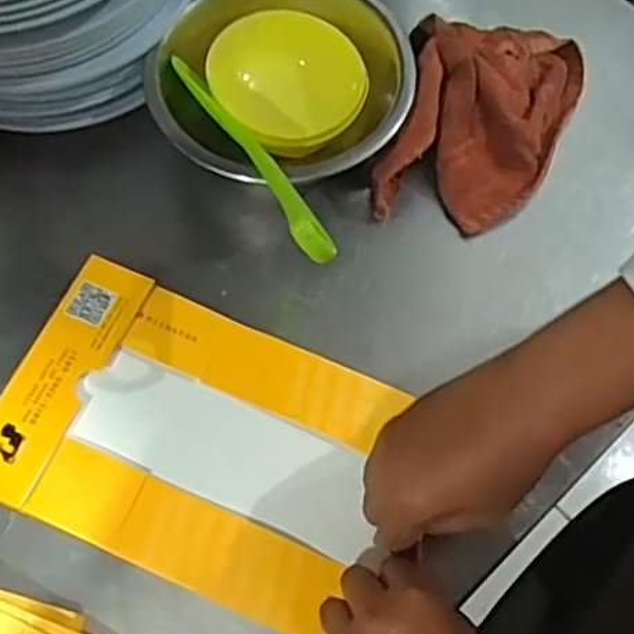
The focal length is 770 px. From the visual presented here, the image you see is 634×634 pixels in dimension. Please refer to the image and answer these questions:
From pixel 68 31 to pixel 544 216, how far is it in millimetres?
333

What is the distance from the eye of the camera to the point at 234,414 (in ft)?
1.530

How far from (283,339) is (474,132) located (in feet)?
0.639

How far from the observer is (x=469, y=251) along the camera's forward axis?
52.9cm

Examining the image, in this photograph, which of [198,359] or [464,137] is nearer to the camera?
[198,359]

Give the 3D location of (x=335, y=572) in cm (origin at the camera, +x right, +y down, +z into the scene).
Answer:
(1.1, 14.3, 43.4)

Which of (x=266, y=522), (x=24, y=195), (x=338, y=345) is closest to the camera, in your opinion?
(x=266, y=522)

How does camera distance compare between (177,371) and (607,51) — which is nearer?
(177,371)

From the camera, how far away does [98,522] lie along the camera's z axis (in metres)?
0.435

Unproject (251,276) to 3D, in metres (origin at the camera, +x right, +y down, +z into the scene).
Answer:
(-0.044, -0.027, 0.512)

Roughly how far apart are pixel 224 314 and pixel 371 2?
235 mm

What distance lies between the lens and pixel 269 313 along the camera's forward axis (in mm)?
496

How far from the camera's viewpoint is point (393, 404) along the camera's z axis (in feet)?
1.527

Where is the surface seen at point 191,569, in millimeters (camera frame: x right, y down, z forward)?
(-70, 140, 431)

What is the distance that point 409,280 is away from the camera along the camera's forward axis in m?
0.517

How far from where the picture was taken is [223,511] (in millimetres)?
441

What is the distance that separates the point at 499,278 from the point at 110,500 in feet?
0.942

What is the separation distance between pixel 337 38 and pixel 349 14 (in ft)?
0.058

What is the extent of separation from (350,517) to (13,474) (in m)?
0.193

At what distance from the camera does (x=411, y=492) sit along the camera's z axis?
14.35 inches

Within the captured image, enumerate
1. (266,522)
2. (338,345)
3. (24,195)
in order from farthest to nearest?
(24,195)
(338,345)
(266,522)

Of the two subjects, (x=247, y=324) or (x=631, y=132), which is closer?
(x=247, y=324)

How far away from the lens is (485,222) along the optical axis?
0.524 m
